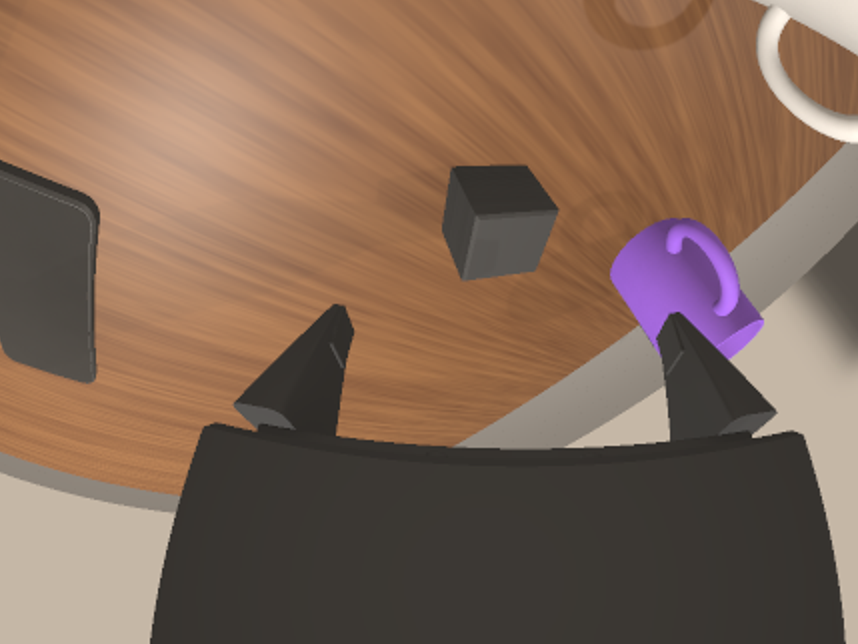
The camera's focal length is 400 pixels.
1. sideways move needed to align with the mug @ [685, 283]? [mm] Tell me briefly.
Close to 102 mm to the right.
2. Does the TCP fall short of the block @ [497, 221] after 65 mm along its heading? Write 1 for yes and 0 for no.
0
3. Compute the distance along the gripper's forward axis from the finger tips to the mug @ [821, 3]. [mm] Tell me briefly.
40 mm from the fingertips.
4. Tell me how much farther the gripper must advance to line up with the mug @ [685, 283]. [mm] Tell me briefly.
Estimated 64 mm.
